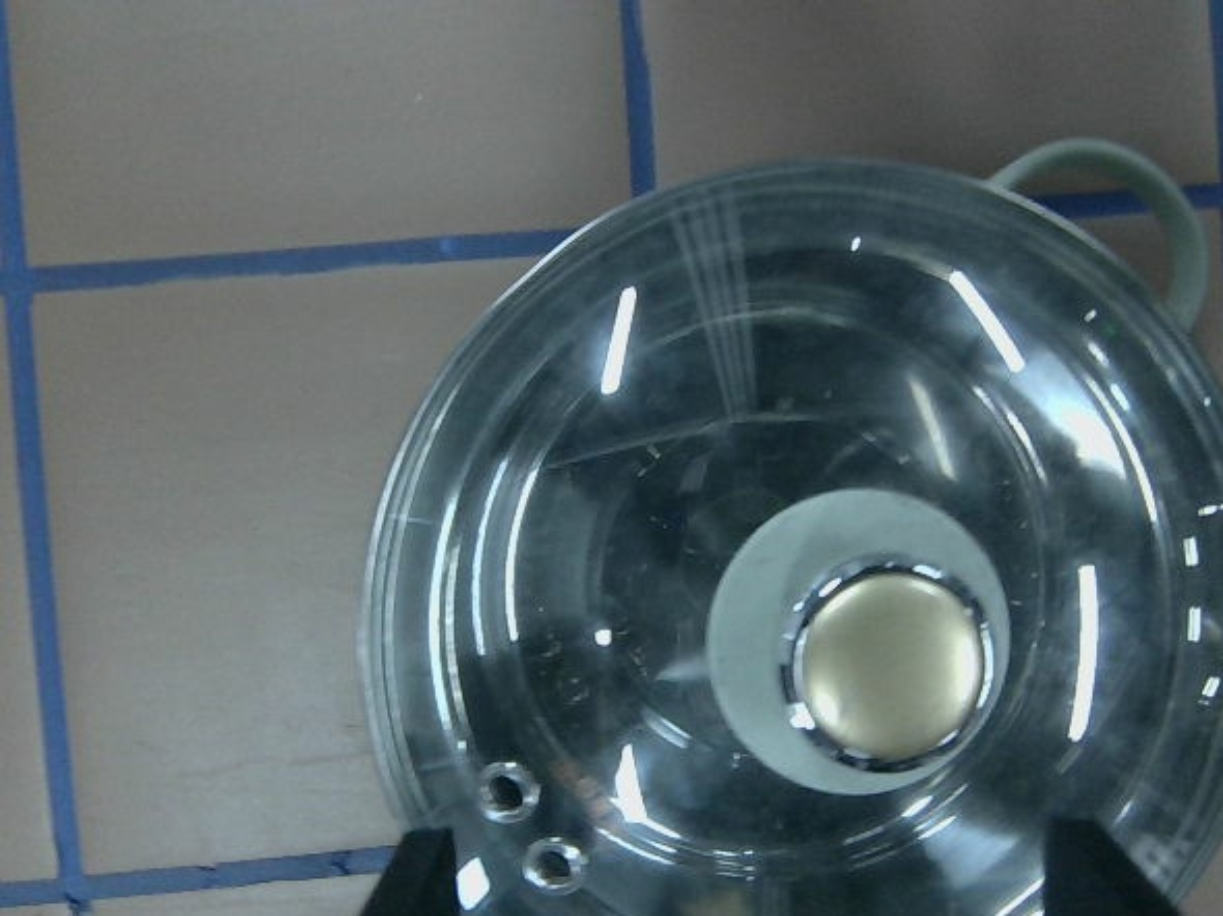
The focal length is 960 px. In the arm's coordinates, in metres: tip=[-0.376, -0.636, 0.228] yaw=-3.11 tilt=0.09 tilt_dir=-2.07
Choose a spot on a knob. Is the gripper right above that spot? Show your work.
Knob: at (892, 666)
Where the gripper would land: (675, 630)
Offset right in the image: about 0.034 m
Offset up in the image: about 0.023 m (measured parallel to the ground, though from here the point appears below the landing spot)
Image right, in the arm's axes = (cos(yaw), sin(yaw)) = (cos(-3.11), sin(-3.11)) = (-1.000, -0.032)
Image up, in the arm's axes = (-sin(yaw), cos(yaw)) = (0.032, -1.000)
Move = offset right * image right + offset up * image up = 0.034 * (-1.000, -0.032) + 0.023 * (0.032, -1.000) = (-0.033, -0.024) m
Goal = tip + move = (-0.376, -0.636) + (-0.033, -0.024) = (-0.409, -0.660) m
Length of the move = sqrt((-0.033)^2 + (-0.024)^2) = 0.041 m
Lined up (within 0.02 m)? 0.041 >= 0.02, so no
